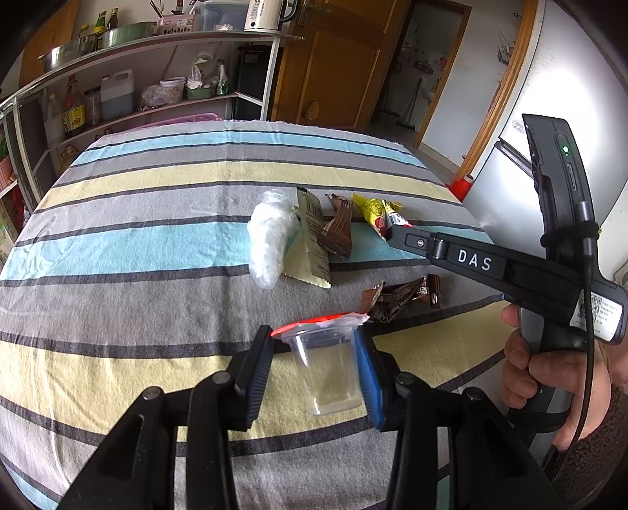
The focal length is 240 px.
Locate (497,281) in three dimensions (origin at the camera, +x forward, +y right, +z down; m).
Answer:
(0.081, 0.080, 0.005)

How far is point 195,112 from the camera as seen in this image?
88.7 cm

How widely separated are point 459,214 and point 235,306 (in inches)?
11.72

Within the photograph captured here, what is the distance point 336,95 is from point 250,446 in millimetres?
1496

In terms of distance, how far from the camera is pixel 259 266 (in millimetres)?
129

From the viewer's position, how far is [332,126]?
1290 mm

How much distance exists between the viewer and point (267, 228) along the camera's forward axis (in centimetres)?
14.2

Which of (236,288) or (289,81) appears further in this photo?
(289,81)

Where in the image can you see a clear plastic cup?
[327,377]

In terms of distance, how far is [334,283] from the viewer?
0.158 metres

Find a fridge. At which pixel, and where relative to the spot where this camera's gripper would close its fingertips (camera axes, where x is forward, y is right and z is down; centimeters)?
(510, 188), offset (43.2, 66.5, -30.4)

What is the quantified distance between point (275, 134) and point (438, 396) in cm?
35.3

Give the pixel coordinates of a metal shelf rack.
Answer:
(129, 98)

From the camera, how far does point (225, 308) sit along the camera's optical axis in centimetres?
13.0

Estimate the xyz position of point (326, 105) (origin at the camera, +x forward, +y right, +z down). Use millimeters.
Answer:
(1136, 92, -928)

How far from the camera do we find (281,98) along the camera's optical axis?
0.951 m

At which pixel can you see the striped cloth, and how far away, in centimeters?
[157,220], 16.0 centimeters

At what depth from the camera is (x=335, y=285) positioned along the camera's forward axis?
15.7 centimetres

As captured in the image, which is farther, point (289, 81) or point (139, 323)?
point (289, 81)

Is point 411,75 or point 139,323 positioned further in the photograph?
point 411,75

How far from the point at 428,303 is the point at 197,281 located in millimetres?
155

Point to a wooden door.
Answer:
(333, 63)
